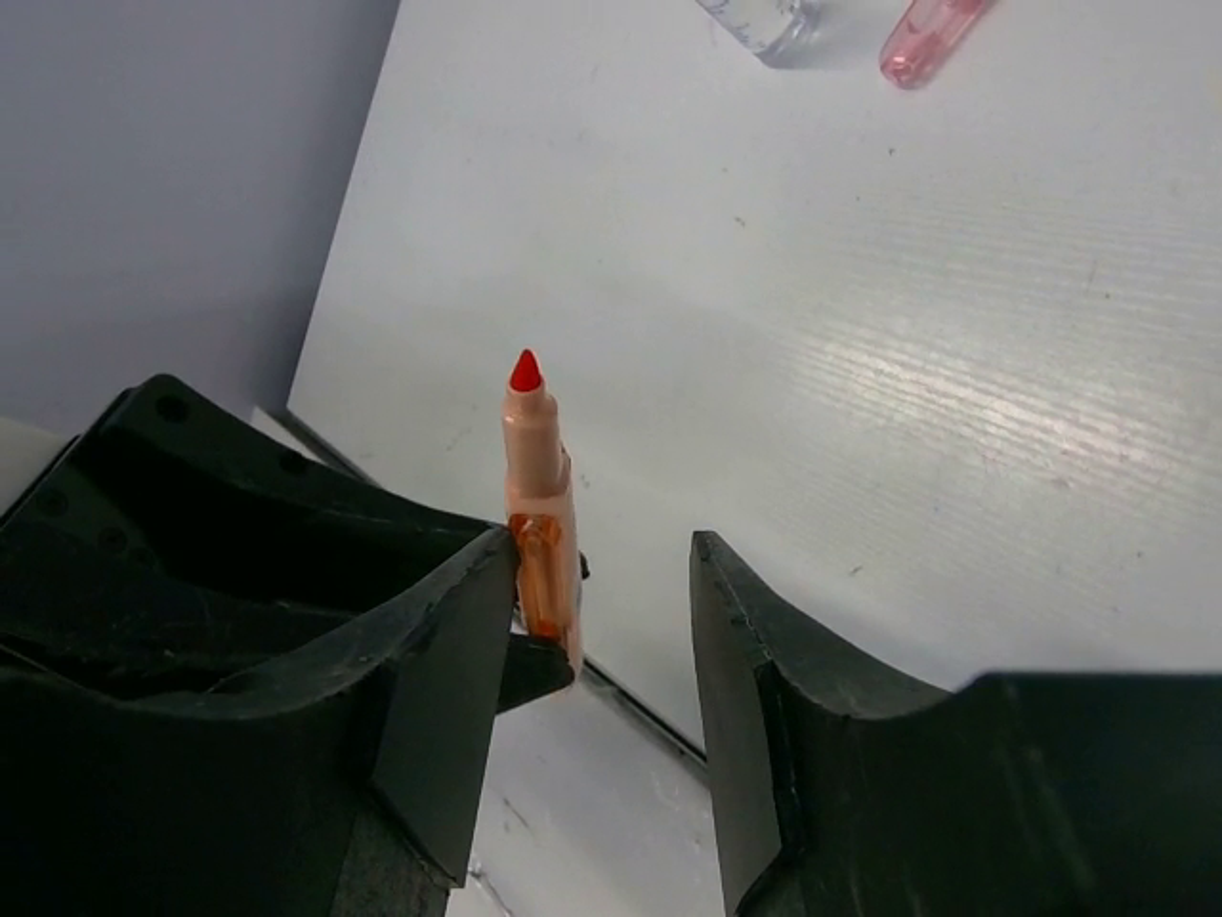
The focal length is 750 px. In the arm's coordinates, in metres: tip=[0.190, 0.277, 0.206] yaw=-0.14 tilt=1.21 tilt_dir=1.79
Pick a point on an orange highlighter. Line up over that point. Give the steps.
Orange highlighter: pixel (541, 514)
Where the gripper would land: (955, 576)
Offset right in the image ~ -0.008 m
Offset up in the image ~ 0.006 m
Image right, in the arm's axes = (cos(yaw), sin(yaw)) = (cos(-0.14), sin(-0.14)) = (0.990, -0.140)
Image up, in the arm's axes = (-sin(yaw), cos(yaw)) = (0.140, 0.990)
Move = offset right * image right + offset up * image up = -0.008 * (0.990, -0.140) + 0.006 * (0.140, 0.990) = (-0.007, 0.007) m
Goal = tip + move = (0.190, 0.277) + (-0.007, 0.007) = (0.183, 0.284) m
Distance to move = sqrt((-0.007)**2 + 0.007**2) = 0.010 m
Lined up before the move (within 0.02 m)? 0.010 < 0.02, so yes
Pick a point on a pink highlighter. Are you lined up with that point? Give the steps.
Pink highlighter: pixel (927, 42)
Where the gripper would land: (955, 576)
Offset right in the image ~ 0.012 m, ignoring height (the point only appears left of the landing spot because of the viewpoint)
Offset up in the image ~ 0.217 m
Image right, in the arm's axes = (cos(yaw), sin(yaw)) = (cos(-0.14), sin(-0.14)) = (0.990, -0.140)
Image up, in the arm's axes = (-sin(yaw), cos(yaw)) = (0.140, 0.990)
Move = offset right * image right + offset up * image up = 0.012 * (0.990, -0.140) + 0.217 * (0.140, 0.990) = (0.042, 0.213) m
Goal = tip + move = (0.190, 0.277) + (0.042, 0.213) = (0.232, 0.490) m
Distance to move = sqrt(0.042**2 + 0.213**2) = 0.217 m
Lined up (within 0.02 m)? 0.217 >= 0.02, so no
